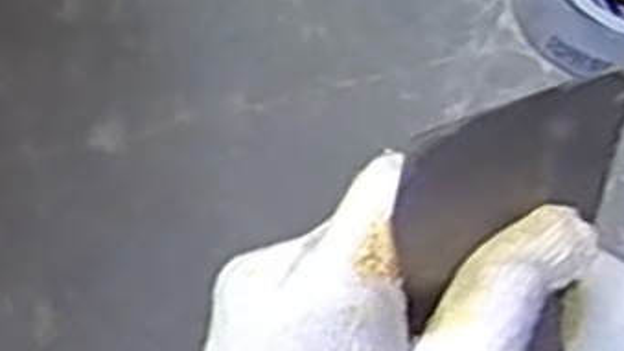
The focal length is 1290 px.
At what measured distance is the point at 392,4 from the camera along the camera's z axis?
1.14 meters

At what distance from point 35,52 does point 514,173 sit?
777mm

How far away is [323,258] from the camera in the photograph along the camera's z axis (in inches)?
14.45

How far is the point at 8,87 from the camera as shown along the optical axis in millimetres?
1061

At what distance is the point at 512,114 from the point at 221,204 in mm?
688

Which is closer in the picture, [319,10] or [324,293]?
[324,293]

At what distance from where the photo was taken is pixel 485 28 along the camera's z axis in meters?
1.13

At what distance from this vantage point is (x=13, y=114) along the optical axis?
1.04 meters

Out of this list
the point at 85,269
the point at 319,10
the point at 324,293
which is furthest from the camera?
the point at 319,10

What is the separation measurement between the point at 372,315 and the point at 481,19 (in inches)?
31.40

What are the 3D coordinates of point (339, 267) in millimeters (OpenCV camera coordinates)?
(7, 25, 361)

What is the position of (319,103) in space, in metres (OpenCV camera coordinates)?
(0.006, -0.060, 1.086)

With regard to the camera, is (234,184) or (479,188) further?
(234,184)

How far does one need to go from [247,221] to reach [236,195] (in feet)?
0.08

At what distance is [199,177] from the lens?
1.04 metres

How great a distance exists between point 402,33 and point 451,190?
77.3 centimetres

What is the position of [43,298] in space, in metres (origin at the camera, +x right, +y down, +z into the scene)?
(-0.204, 0.094, 0.974)

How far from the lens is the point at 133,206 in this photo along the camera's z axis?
3.341ft

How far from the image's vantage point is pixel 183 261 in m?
1.00

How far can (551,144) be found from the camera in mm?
368

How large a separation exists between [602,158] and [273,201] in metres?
0.67

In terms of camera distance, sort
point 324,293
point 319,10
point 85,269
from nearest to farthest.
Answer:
1. point 324,293
2. point 85,269
3. point 319,10

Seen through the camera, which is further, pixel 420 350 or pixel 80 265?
pixel 80 265
